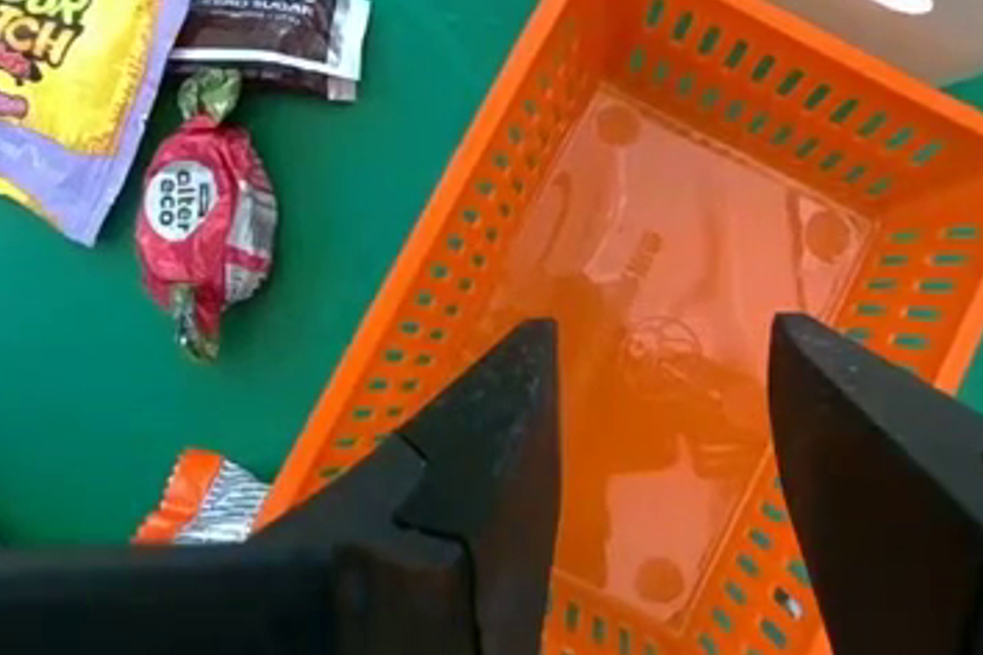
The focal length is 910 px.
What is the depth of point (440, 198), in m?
0.19
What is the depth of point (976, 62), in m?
0.21
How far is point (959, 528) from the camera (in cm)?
6.4
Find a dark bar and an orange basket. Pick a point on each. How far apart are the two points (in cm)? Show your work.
Dark bar: at (273, 23), depth ≈ 23.6 cm
Orange basket: at (909, 140), depth ≈ 20.6 cm
Difference across the image ≈ 15.8 cm
Depth difference = 23.6 - 20.6 = 3.0 cm
Total distance = √(difference across the image² + depth difference²) = √(15.8² + 3.0²) = 16.1 cm
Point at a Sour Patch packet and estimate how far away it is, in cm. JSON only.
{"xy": [6, 34], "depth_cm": 22.8}
